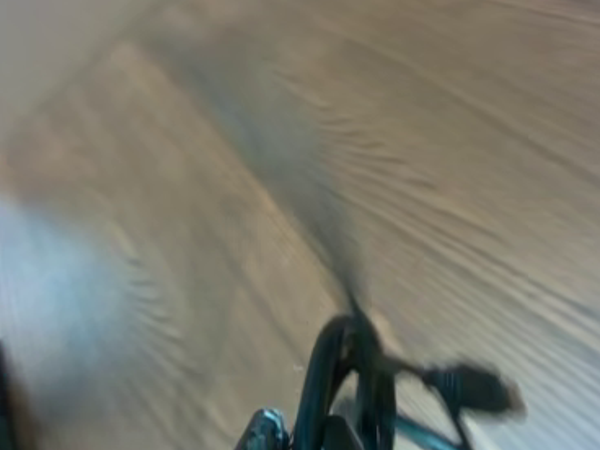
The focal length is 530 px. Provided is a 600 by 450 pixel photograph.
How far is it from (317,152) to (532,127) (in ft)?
0.722

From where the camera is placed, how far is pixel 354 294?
0.474 metres

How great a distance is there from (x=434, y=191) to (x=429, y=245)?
0.058 metres

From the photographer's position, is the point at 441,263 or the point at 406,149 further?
the point at 406,149

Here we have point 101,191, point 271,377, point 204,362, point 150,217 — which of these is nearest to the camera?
point 271,377

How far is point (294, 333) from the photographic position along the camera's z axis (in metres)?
0.478

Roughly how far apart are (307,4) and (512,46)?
31.5cm

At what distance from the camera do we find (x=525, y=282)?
413mm

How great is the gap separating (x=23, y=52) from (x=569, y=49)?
0.794 m

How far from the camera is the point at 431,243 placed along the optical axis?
0.467 m

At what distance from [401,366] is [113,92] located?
2.137 ft

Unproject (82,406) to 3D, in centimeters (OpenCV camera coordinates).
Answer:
(-22.2, 18.6, 53.8)

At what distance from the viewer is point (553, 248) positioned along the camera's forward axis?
0.419 meters

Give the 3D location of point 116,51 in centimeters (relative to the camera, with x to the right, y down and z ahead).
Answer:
(-30.9, -29.3, 91.3)

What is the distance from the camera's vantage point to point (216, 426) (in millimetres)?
462

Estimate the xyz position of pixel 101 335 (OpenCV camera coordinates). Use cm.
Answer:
(-21.6, 12.0, 57.8)

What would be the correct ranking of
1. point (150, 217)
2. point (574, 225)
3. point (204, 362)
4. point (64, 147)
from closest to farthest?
point (574, 225)
point (204, 362)
point (150, 217)
point (64, 147)

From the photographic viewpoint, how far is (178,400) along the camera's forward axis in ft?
1.615

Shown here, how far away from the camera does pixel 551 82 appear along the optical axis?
0.506 meters

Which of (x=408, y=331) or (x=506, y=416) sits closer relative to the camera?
(x=506, y=416)

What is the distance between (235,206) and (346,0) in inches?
13.00

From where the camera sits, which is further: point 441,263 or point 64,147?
point 64,147

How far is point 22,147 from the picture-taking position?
875 millimetres
